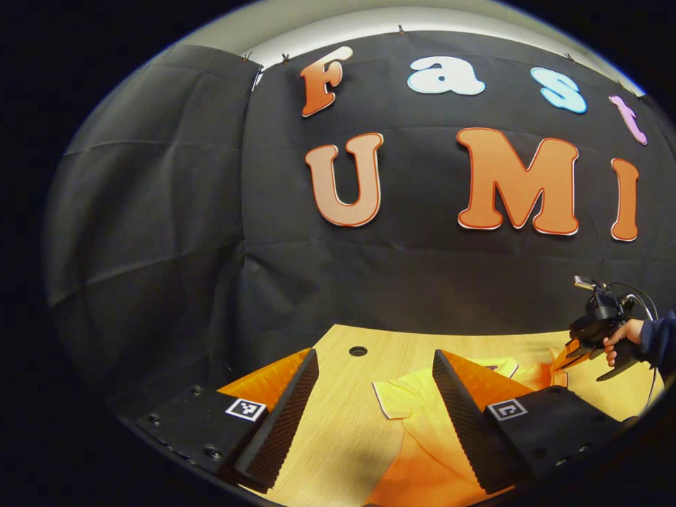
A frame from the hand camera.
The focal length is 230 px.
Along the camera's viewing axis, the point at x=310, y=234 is 21.0 in out.
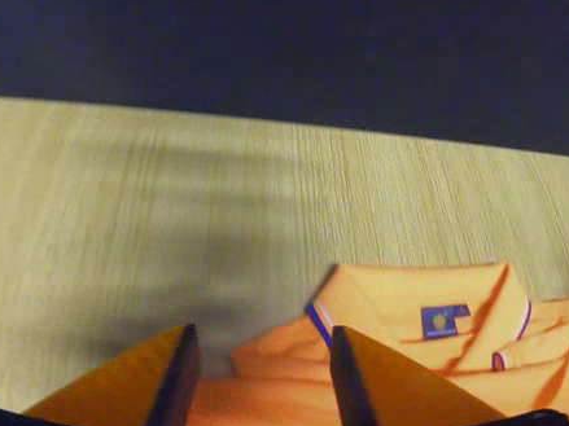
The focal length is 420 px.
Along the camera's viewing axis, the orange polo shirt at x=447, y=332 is 11.3 in out.
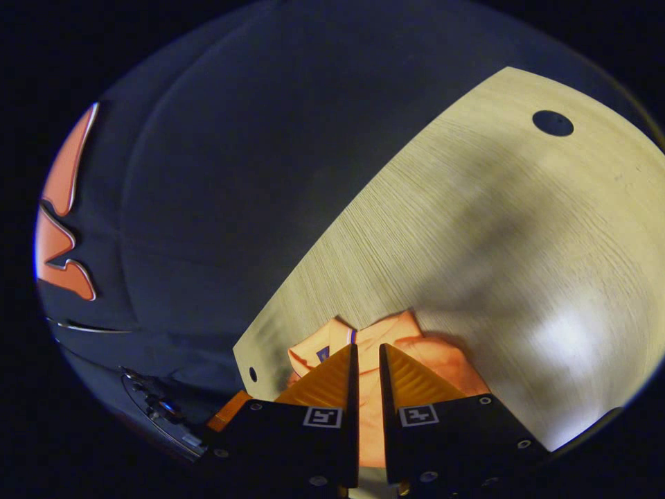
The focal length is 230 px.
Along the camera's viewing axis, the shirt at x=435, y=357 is 7.1 in out.
